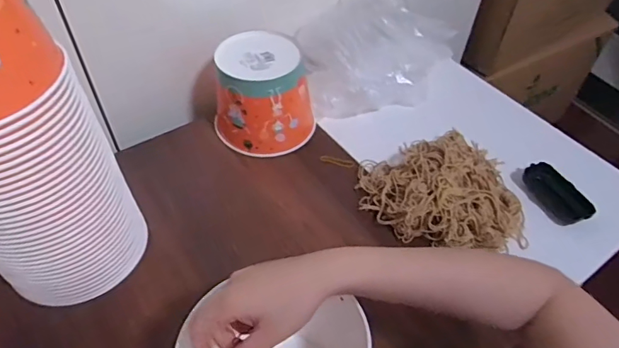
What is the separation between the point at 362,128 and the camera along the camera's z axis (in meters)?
1.002

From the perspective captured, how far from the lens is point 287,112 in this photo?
2.303ft

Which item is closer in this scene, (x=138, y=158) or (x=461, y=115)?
(x=138, y=158)

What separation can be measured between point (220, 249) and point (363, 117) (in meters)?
0.467

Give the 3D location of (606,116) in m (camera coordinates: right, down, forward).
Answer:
(1.583, -0.306, 2.390)

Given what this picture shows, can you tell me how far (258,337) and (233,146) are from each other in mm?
446

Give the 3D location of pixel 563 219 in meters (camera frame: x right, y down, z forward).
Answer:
(0.389, 0.070, 0.687)

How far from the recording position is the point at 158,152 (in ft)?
2.460

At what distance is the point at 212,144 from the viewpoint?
766 mm

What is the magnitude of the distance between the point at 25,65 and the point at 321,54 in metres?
0.481

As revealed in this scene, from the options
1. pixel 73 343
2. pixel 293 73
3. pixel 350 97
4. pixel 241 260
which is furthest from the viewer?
pixel 350 97

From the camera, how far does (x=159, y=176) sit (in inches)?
27.89

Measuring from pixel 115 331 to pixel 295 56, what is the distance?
1.462 feet

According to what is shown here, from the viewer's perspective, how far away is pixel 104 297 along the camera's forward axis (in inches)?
22.82

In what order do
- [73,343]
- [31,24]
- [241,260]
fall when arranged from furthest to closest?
1. [241,260]
2. [73,343]
3. [31,24]

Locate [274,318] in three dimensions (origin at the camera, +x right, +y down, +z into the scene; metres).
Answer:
(-0.026, 0.108, 0.347)

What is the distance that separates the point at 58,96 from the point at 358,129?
64.8 cm

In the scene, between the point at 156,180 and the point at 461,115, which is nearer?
the point at 156,180

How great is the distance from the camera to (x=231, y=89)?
0.671 m

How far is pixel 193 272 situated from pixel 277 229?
0.411ft

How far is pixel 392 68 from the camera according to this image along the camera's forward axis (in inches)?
31.14

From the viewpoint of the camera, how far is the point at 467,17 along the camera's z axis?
121.2 cm

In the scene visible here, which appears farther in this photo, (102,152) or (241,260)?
(241,260)
